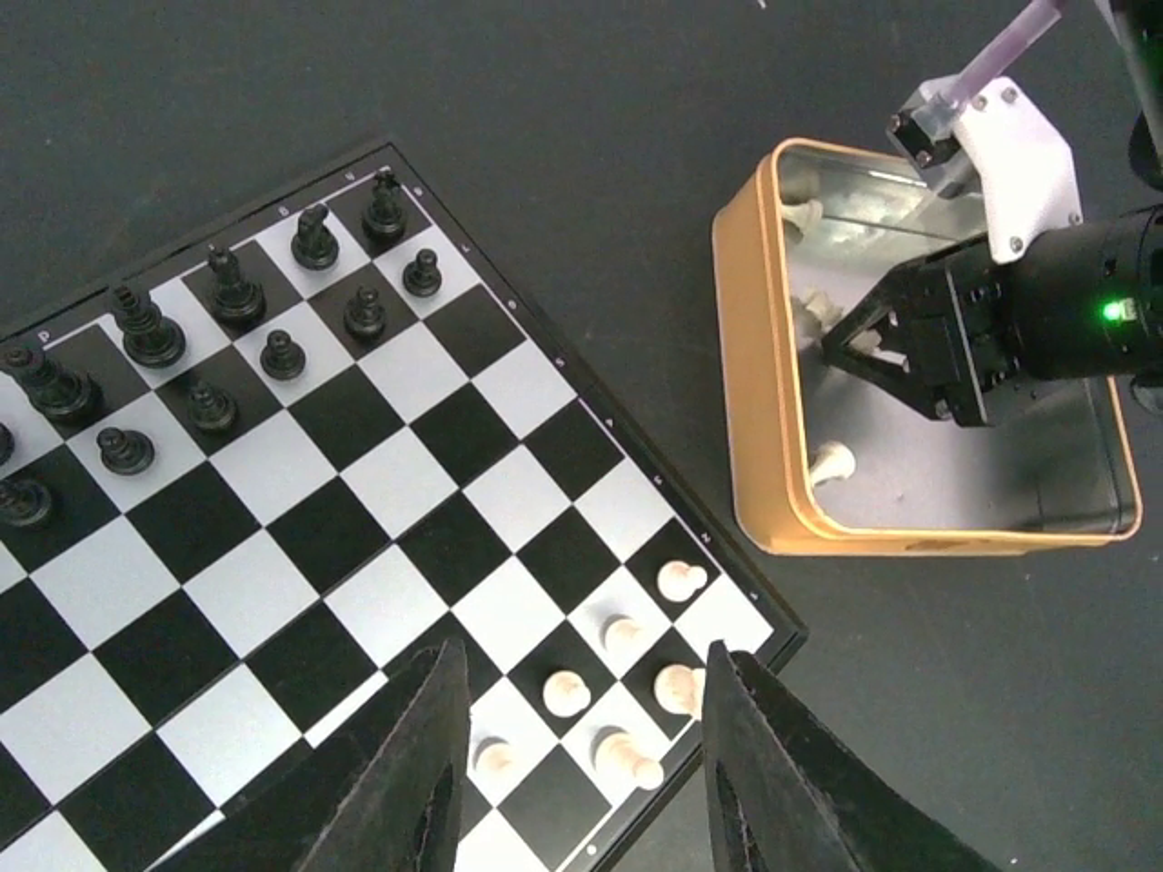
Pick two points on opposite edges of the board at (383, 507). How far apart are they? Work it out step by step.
Physical span ≈ 23.5 cm
Opposite edges: (53, 507), (702, 507)
Span in pixels = 702 - 53 = 649 px
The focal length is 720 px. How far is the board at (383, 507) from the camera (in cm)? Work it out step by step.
Depth = focal length × physical span / span in pixels = 720 × 23.5 / 649 = 26.1 cm
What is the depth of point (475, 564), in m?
0.27
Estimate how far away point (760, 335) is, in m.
0.31
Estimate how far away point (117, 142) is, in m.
0.28
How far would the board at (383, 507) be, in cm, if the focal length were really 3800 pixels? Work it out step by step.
Depth = focal length × physical span / span in pixels = 3800 × 23.5 / 649 = 137.6 cm
